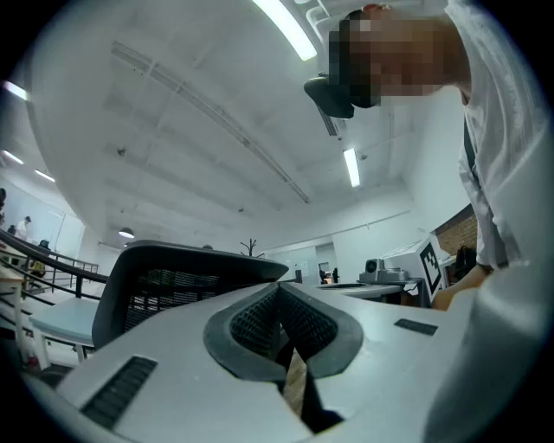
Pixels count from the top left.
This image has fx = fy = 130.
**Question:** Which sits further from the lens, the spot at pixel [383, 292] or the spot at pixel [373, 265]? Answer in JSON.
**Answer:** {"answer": "spot at pixel [373, 265]"}

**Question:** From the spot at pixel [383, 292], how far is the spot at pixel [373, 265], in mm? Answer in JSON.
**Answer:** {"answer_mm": 75}

